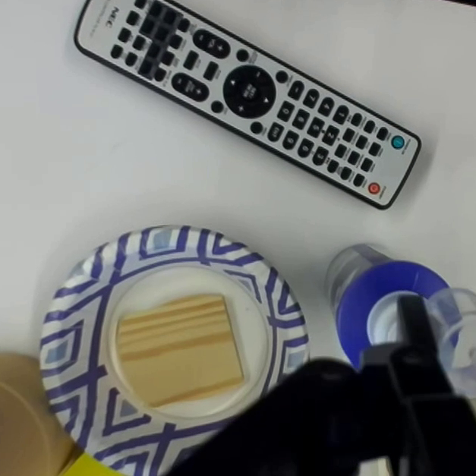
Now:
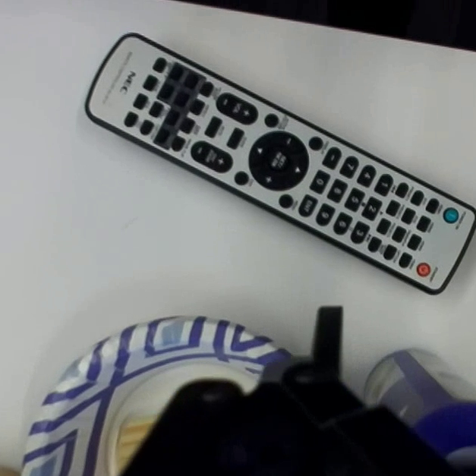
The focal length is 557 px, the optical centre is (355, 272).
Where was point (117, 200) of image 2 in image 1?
[106, 125]
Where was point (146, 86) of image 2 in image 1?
[129, 21]
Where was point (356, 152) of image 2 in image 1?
[317, 86]
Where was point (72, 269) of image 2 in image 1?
[69, 185]
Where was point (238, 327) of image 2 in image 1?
[217, 235]
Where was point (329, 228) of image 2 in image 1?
[293, 152]
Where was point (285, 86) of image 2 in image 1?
[254, 24]
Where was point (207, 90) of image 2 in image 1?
[184, 26]
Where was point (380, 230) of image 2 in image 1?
[338, 154]
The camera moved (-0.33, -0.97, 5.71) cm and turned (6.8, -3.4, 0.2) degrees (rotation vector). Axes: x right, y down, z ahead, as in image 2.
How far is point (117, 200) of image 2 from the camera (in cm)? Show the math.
In image 1: (106, 125)
Lens distortion: small
With the camera's turn undone = (106, 125) rotated by (-6.8, 3.4, -0.2) degrees = (150, 197)
Parallax in x = 150 - 117 = 33 px
Pixels from centre = 150 - 355 = -205 px
Depth = (focal length * move right - pixels from centre * move ahead) / parallax = (557 * (-0.33) - (-205) * 5.71) / 33 = (-183.81 - (-1170.55)) / 33 = 986.74 / 33 = 29.9 cm
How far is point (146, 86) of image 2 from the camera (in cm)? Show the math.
In image 1: (129, 21)
Lens distortion: small
With the camera's turn undone = (129, 21) rotated by (-6.8, 3.4, -0.2) degrees = (175, 102)
Parallax in x = 175 - 146 = 29 px
Pixels from centre = 175 - 355 = -180 px
Depth = (focal length * move right - pixels from centre * move ahead) / parallax = (557 * (-0.33) - (-180) * 5.71) / 29 = (-183.81 - (-1027.8)) / 29 = 843.99 / 29 = 29.1 cm
